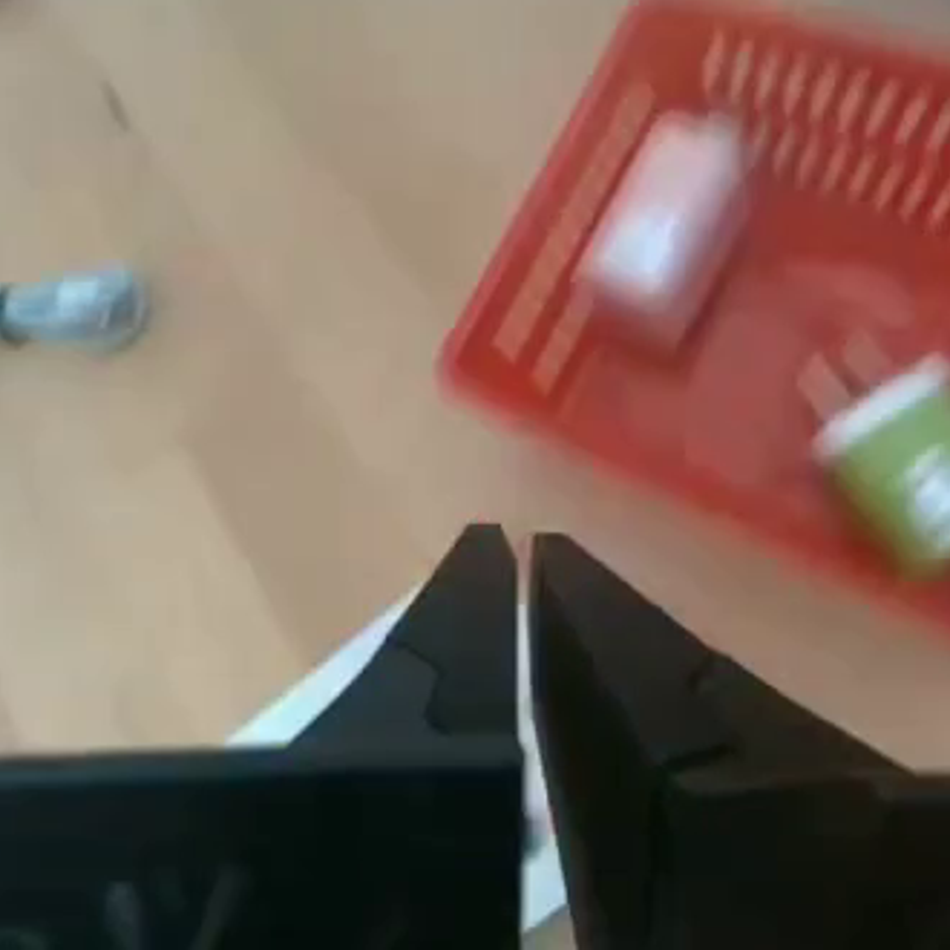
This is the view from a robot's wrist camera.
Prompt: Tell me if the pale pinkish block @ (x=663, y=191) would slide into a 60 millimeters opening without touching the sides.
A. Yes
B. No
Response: A. Yes

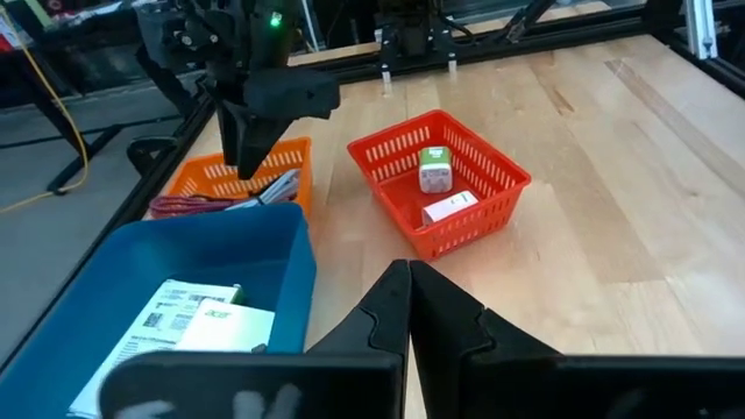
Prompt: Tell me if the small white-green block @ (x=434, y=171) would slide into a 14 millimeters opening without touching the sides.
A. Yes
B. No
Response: B. No

